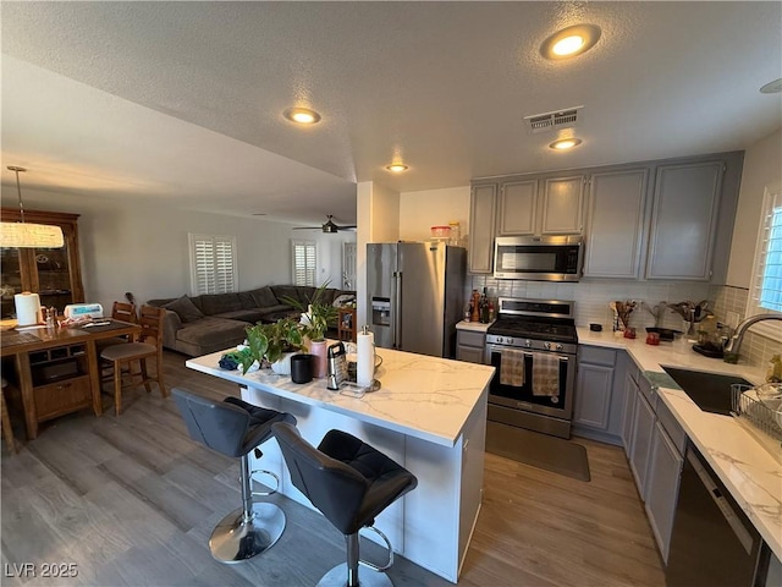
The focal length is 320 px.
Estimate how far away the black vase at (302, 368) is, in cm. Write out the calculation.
Endpoints: (302, 353), (302, 384)
Real span: about 15.9 cm
Apparent span = 384 - 353 = 31 px
Depth = focal length * real span / apparent span = 320 * 15.9 / 31 = 164.1 cm
